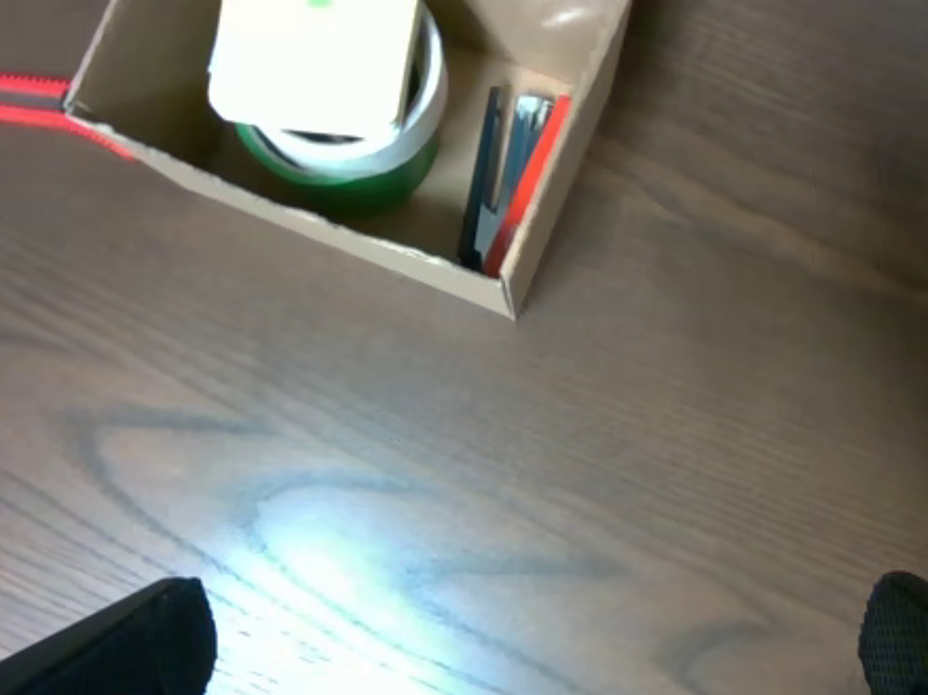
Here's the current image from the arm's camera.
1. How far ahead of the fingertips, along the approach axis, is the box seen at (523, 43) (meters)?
Around 0.315 m forward.
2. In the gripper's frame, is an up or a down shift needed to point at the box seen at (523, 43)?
Move up.
